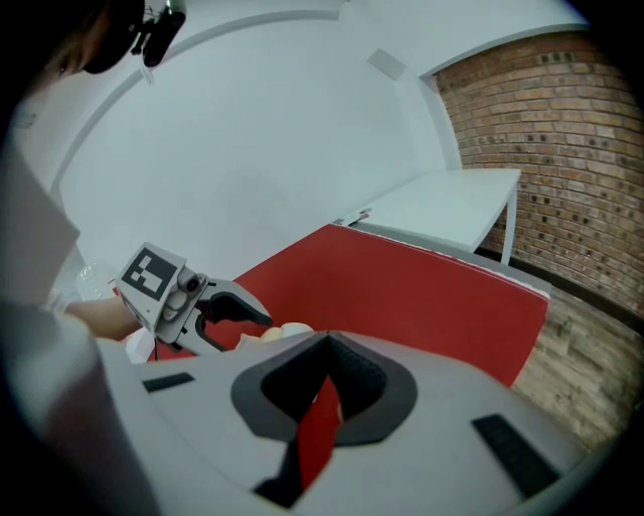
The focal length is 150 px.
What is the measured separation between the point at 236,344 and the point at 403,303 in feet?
1.198

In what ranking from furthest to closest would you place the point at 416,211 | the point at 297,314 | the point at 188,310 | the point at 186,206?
the point at 186,206
the point at 416,211
the point at 297,314
the point at 188,310

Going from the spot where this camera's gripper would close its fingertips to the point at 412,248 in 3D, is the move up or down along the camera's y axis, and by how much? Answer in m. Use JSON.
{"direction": "up", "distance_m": 0.069}

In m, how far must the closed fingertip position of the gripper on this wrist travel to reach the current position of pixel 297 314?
0.230

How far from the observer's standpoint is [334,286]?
0.347 meters

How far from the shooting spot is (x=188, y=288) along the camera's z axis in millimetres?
155

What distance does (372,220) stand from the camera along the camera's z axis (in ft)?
1.889

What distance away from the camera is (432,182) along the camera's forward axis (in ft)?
2.261

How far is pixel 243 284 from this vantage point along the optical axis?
24.02 inches

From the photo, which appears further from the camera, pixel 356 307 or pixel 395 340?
pixel 356 307

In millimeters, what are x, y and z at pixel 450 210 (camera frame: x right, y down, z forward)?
(398, -142, 391)

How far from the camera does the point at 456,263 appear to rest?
0.233 m

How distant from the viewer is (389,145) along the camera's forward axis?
2.556 ft

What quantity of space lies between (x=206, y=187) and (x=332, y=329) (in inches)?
30.61

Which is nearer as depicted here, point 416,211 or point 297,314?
point 297,314

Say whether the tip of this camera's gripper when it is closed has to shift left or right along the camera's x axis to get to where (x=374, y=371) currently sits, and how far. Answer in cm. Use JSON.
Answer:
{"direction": "right", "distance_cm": 3.0}

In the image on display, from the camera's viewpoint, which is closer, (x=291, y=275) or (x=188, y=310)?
(x=188, y=310)

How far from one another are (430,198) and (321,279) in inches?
21.68

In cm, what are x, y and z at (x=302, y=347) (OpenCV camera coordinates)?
(-1.2, 5.0, 7.6)

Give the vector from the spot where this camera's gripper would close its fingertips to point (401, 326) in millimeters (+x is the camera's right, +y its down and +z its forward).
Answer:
(120, 50, 90)

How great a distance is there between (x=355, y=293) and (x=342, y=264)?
12.6 cm

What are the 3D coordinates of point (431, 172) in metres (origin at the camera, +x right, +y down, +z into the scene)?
(0.754, -0.581, 0.871)

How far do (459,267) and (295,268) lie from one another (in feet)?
1.488

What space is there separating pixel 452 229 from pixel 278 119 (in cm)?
84.4

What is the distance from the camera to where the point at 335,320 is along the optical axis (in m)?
0.262

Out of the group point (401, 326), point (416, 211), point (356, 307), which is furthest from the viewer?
point (416, 211)

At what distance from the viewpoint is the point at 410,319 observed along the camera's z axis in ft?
0.650
